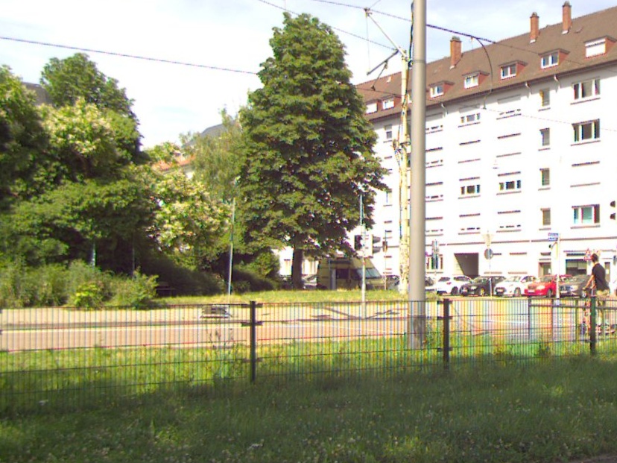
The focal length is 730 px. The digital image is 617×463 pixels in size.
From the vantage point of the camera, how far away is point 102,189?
3143 centimetres

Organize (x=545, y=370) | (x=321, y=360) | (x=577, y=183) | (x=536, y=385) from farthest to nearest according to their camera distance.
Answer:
(x=577, y=183) > (x=321, y=360) > (x=545, y=370) > (x=536, y=385)

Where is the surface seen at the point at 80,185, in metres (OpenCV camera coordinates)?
(-9.20, -1.77, 31.80)

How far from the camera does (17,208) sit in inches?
1288

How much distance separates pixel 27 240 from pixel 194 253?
1190 cm

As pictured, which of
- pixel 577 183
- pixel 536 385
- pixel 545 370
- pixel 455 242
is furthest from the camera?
pixel 455 242

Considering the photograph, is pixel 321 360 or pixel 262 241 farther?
pixel 262 241

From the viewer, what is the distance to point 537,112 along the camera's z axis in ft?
175

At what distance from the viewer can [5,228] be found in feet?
106

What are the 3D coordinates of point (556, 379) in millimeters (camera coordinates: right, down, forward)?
(2921, 1673, 8298)

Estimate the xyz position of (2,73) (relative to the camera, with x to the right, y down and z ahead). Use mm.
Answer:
(-12561, -6306, 33045)

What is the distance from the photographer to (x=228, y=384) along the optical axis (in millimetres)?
8303

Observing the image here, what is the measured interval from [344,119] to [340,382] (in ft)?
118

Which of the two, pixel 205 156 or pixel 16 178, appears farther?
pixel 205 156

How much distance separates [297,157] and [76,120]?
1466 centimetres

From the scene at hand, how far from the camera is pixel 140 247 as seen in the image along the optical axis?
1446 inches

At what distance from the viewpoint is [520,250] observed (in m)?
54.4

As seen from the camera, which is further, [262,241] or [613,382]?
[262,241]

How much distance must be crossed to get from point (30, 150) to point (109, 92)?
130ft

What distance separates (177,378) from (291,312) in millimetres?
18646

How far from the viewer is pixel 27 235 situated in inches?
1290

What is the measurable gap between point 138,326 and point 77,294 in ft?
27.0

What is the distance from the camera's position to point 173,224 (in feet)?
108
